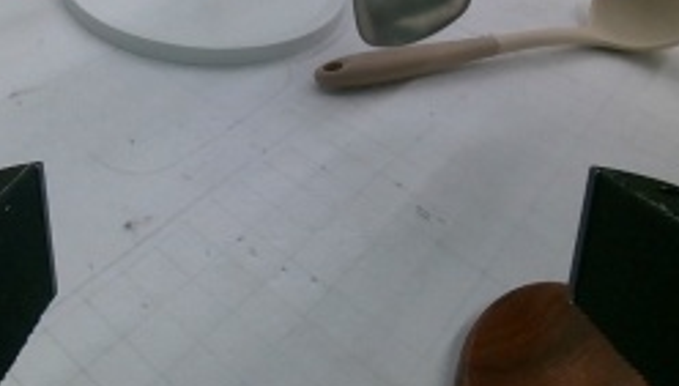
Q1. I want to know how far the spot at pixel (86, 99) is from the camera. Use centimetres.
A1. 32.1

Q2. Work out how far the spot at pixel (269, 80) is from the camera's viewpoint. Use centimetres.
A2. 36.5

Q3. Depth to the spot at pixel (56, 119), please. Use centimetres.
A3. 30.6

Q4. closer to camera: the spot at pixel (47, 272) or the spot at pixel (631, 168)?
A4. spot at pixel (47, 272)

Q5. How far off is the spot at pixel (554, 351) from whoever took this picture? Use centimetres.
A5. 26.0

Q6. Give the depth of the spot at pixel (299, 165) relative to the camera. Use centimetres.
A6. 31.9

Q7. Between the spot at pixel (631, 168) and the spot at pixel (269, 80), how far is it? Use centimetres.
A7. 21.8

